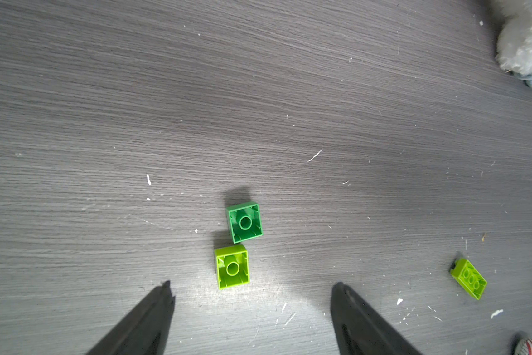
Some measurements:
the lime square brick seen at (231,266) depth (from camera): 21.6 centimetres.
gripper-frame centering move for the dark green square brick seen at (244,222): 0.2 centimetres to the left, 4.8 centimetres down.
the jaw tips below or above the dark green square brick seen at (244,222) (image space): Below.
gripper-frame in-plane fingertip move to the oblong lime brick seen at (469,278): 35.1 centimetres to the right, 19.2 centimetres down.
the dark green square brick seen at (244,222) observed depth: 21.9 centimetres.
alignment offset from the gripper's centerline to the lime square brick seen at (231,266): 1.6 centimetres to the left, 8.4 centimetres down.
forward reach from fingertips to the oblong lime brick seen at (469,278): 16.5 centimetres.
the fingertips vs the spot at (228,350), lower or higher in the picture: Higher.
